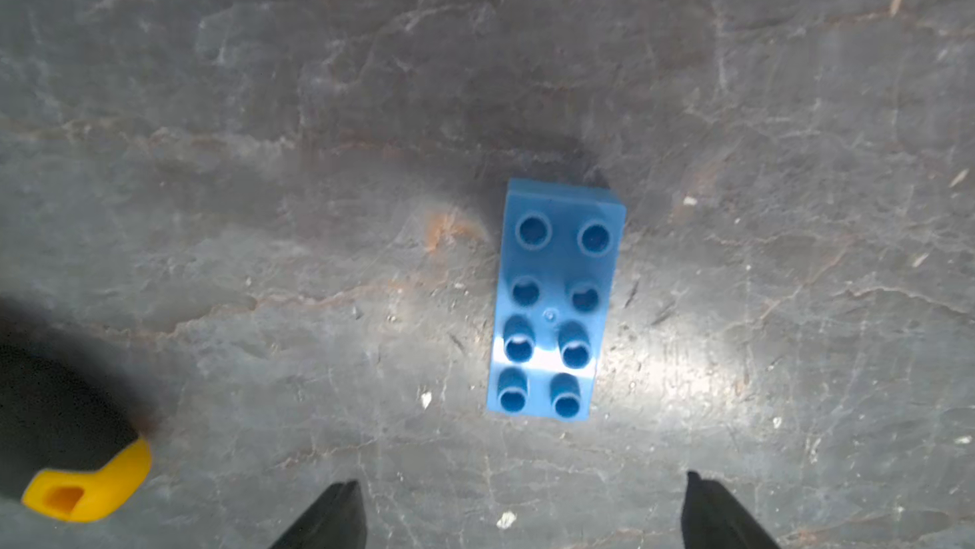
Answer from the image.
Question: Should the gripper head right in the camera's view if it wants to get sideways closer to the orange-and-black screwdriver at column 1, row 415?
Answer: No

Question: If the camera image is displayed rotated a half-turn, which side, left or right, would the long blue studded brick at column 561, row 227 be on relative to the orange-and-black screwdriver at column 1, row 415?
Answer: Left

